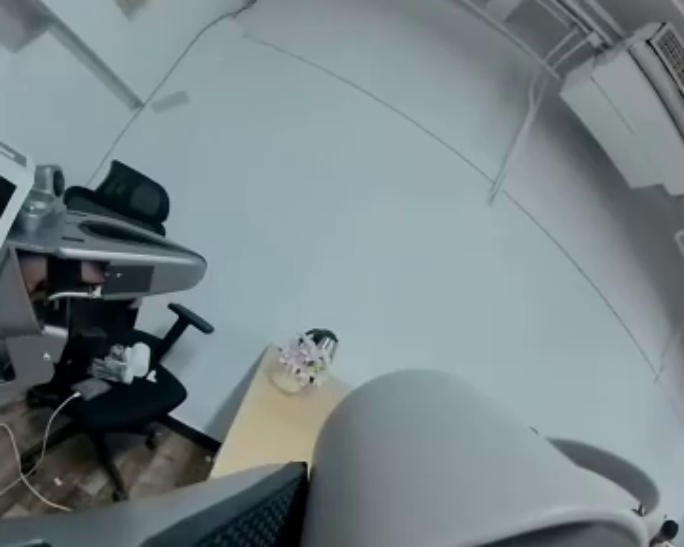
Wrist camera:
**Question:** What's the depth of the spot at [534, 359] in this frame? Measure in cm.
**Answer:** About 159.8 cm.

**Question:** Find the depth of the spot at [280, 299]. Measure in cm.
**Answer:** The camera is 140.5 cm from the spot at [280, 299].

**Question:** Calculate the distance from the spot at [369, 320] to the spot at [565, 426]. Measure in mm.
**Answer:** Just about 1728 mm.

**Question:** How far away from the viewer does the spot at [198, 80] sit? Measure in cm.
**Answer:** I'd estimate 135.4 cm.

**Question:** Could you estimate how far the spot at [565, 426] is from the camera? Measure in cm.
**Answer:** About 165.1 cm from the camera.

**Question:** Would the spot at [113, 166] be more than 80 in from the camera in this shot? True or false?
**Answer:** False

